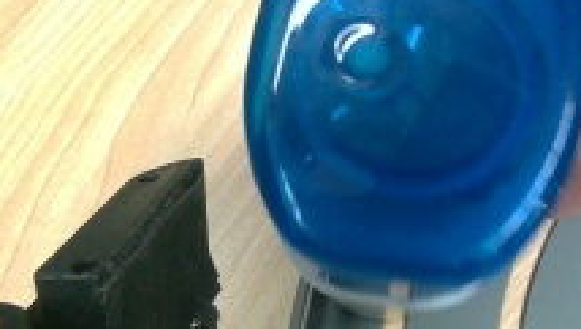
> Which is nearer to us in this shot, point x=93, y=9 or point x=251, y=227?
point x=251, y=227
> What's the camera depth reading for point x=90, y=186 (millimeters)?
about 238 mm
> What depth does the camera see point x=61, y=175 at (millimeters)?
about 241 mm
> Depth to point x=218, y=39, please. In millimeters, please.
about 247 mm
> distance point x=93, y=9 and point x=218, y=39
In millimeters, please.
about 56 mm
